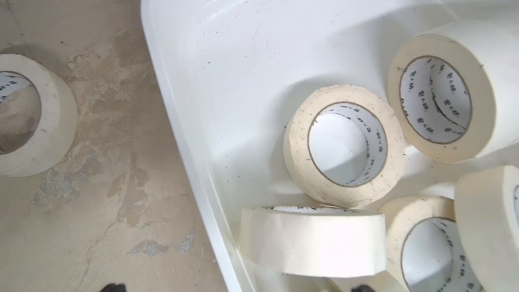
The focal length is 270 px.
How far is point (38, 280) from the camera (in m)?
0.274
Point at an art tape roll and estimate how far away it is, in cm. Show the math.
Pixel: (0, 75)
Edges: (10, 54), (10, 176)
Span in the image = 176 − 54 = 122 px
Real span ≈ 11.6 cm
Depth = focal length × real span / span in the image = 270 × 11.6 / 122 = 25.7 cm
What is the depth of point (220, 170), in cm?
28.9
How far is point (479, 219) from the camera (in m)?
0.227
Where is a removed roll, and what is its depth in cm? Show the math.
Pixel: (298, 240)
Edges: (239, 239), (384, 244)
Span in the image = √((384 − 239)² + (244 − 239)²) = 145 px
Real span ≈ 10.6 cm
Depth = focal length × real span / span in the image = 270 × 10.6 / 145 = 19.7 cm
